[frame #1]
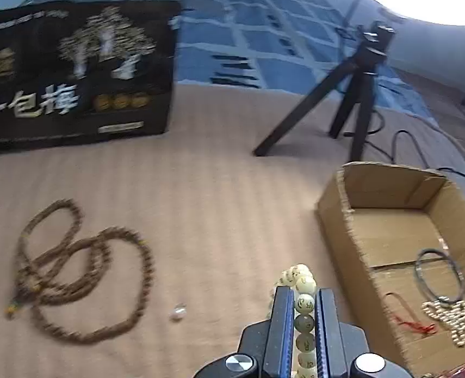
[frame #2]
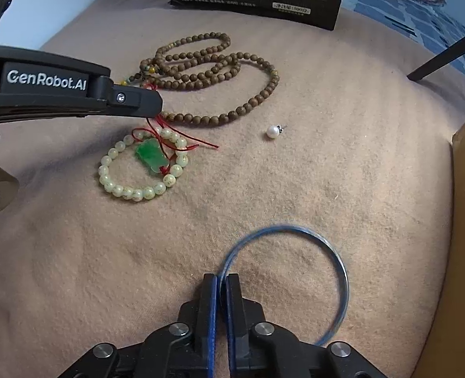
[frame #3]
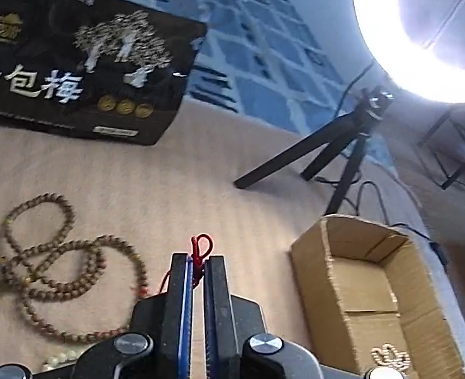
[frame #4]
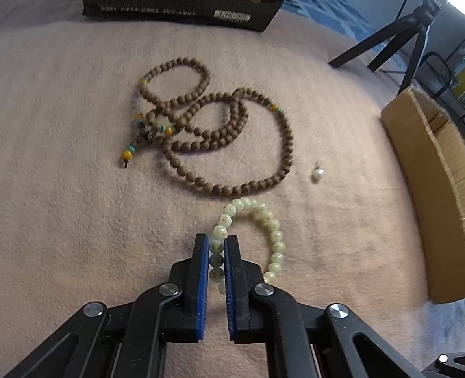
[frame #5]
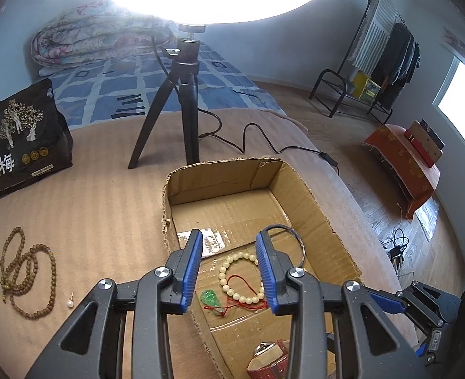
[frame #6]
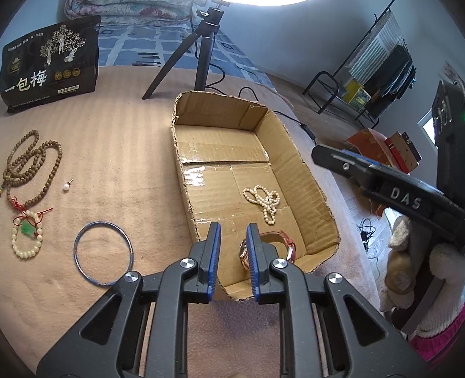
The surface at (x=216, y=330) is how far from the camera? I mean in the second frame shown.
The depth is 104 mm.

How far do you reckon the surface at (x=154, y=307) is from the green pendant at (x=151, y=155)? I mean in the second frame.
The distance is about 94 mm.

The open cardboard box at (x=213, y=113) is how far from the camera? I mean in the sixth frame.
275 mm, roughly.

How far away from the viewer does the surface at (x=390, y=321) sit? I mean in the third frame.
434 mm, roughly.

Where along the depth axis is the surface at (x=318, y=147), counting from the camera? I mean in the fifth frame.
1071 mm from the camera.

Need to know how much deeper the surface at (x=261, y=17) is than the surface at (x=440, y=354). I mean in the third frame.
My estimate is 641 mm.

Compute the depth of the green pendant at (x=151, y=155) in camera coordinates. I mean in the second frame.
That's 154 mm.

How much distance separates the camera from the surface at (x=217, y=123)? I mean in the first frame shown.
It's 412 mm away.

